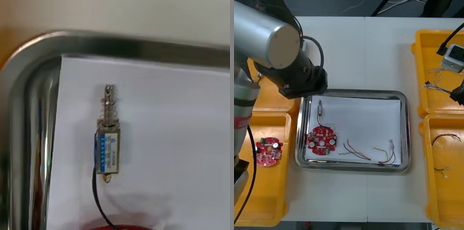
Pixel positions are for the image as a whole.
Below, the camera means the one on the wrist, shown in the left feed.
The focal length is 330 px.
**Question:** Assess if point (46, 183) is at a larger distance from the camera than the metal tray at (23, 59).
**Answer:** yes

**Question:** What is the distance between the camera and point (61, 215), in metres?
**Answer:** Maybe 0.23 m.

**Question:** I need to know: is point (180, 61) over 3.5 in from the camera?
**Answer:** yes

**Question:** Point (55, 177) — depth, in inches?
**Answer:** It's 9 in away.

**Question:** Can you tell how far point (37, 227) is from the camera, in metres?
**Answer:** Somewhere near 0.23 m.

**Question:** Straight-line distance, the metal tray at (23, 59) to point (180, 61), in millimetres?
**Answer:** It's about 78 mm.

